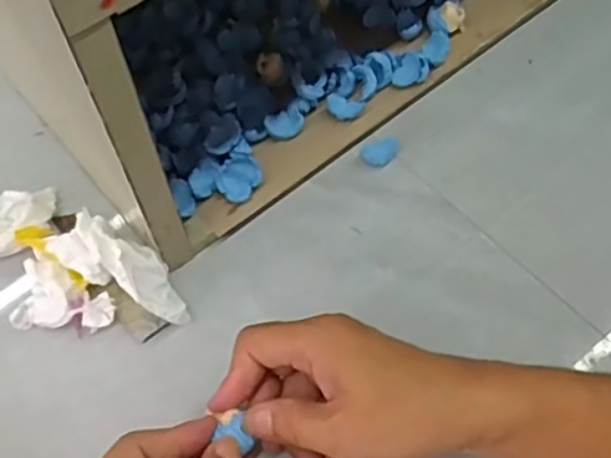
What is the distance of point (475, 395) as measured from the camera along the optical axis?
13.86 inches

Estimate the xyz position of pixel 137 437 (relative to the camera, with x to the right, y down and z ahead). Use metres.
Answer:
(-0.085, 0.105, 0.368)

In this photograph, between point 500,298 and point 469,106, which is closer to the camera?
point 500,298

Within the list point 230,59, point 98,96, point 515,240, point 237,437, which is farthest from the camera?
point 230,59

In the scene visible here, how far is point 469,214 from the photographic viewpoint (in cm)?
49.5

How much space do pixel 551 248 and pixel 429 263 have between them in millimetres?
84

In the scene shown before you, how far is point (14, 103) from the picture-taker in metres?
0.566

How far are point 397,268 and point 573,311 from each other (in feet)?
0.375

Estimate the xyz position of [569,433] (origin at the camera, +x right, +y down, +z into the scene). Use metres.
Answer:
(0.131, 0.101, 0.355)

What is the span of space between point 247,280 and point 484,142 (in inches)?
8.00

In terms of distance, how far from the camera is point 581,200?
0.505m

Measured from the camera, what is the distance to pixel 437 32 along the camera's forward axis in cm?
54.4

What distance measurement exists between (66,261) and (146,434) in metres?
0.146

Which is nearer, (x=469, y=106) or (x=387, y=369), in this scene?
(x=387, y=369)

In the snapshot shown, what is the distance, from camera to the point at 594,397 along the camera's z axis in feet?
1.158

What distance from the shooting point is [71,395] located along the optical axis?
448 millimetres

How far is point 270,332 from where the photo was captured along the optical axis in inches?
15.05

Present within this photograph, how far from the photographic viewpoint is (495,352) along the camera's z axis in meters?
0.451

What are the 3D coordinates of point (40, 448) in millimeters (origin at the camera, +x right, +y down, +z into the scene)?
(-156, 130, 432)

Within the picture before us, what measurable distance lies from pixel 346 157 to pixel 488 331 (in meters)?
0.160

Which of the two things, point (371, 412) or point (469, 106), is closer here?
point (371, 412)

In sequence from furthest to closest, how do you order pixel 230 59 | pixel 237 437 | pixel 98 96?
pixel 230 59
pixel 237 437
pixel 98 96

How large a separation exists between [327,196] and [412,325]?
0.356 ft
